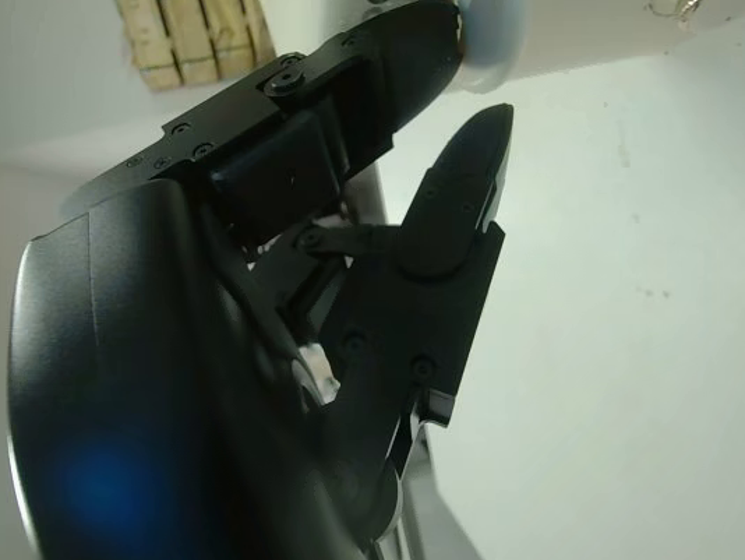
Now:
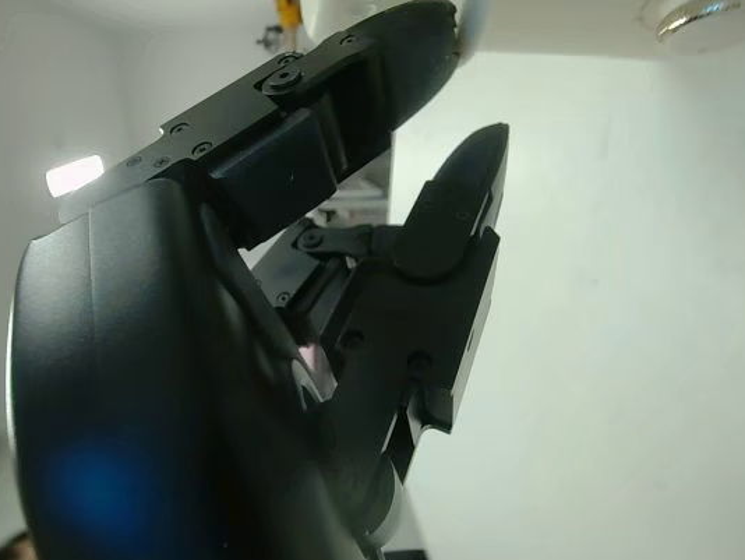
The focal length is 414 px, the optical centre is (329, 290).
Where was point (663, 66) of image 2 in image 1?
[661, 60]
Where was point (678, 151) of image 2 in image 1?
[713, 135]
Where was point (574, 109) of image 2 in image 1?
[572, 129]
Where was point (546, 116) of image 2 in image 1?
[542, 144]
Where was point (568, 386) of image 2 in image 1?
[669, 417]
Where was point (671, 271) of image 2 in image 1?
out of view
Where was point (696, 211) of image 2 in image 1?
out of view
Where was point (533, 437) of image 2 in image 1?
[643, 488]
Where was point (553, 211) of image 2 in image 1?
[582, 233]
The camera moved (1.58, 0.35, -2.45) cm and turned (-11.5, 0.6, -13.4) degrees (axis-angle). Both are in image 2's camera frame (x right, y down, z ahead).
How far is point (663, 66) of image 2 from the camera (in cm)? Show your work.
Same point in image 1: (661, 60)
Lens distortion: small
Without the rotation = (661, 60) rotated by (11.5, -0.6, 13.4) degrees = (754, 39)
Disparity in x = 754 - 663 = 91 px
Pixels from centre = 754 - 329 = 425 px
Depth = (focal length * move right - pixels from centre * move ahead) / disparity = (414 * 1.58 - 425 * (-2.45)) / 91 = (654.12 - (-1041.25)) / 91 = 1695.37 / 91 = 18.6 cm
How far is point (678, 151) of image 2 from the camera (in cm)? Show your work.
Same point in image 1: (713, 135)
Lens distortion: small
Without the rotation = (713, 135) rotated by (11.5, -0.6, 13.4) degrees = (771, 139)
Disparity in x = 771 - 678 = 93 px
Pixels from centre = 771 - 329 = 442 px
Depth = (focal length * move right - pixels from centre * move ahead) / disparity = (414 * 1.58 - 442 * (-2.45)) / 93 = (654.12 - (-1082.9)) / 93 = 1737.02 / 93 = 18.7 cm
